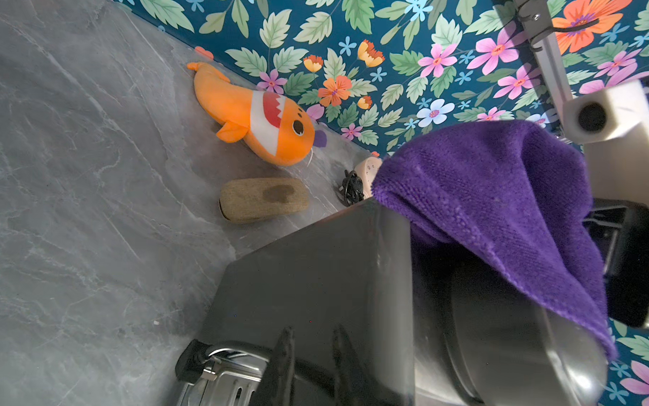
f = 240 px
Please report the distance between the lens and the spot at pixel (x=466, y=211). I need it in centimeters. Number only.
10.8
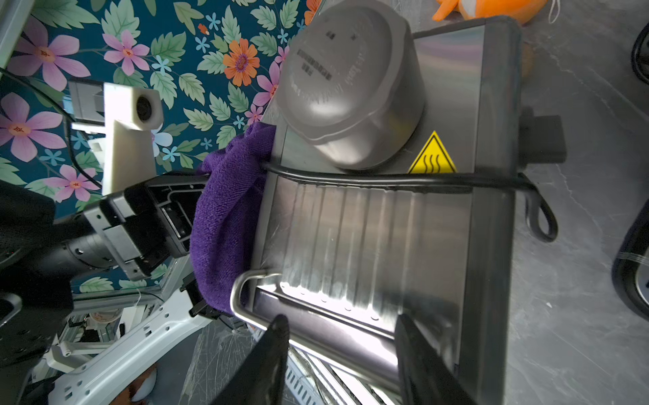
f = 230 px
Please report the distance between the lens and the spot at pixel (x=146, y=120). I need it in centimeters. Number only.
19.0
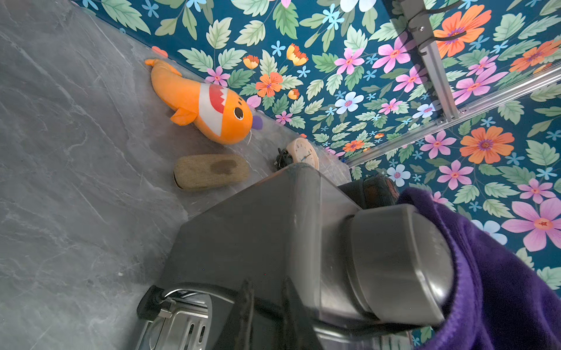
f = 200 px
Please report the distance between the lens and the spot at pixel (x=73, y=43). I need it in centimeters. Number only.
31.8
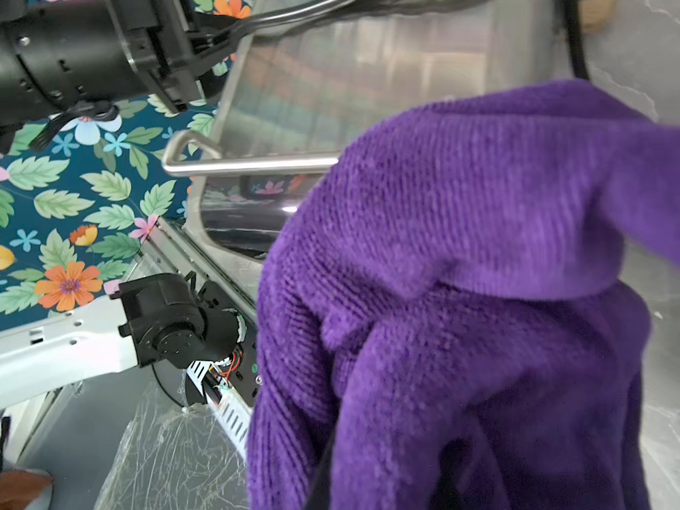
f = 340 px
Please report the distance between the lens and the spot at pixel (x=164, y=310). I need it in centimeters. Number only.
38.1
